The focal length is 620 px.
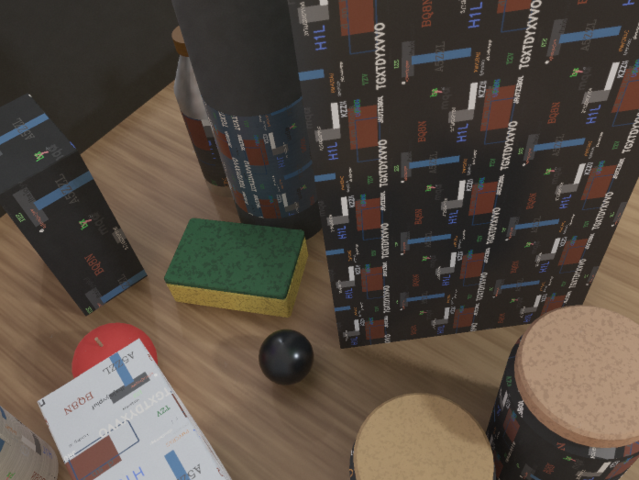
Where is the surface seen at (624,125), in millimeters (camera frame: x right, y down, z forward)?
(164, -62, 337)

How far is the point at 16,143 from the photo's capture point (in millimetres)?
454

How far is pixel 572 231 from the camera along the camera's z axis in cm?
40.7

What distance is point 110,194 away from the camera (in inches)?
25.10

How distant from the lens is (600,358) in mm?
326

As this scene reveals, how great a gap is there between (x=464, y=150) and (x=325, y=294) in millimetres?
230

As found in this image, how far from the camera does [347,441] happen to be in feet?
1.49

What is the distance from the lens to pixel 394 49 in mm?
285

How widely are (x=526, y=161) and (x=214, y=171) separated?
12.74 inches

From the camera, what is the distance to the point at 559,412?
0.31 metres

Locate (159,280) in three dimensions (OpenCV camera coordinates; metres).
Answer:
(-0.145, 0.037, 0.563)

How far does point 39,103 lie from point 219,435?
554mm

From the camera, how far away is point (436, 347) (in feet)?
1.62

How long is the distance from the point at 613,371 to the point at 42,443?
1.256 ft

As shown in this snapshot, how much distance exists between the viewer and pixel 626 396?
1.026ft

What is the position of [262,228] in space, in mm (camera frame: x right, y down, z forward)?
(-50, -10, 543)
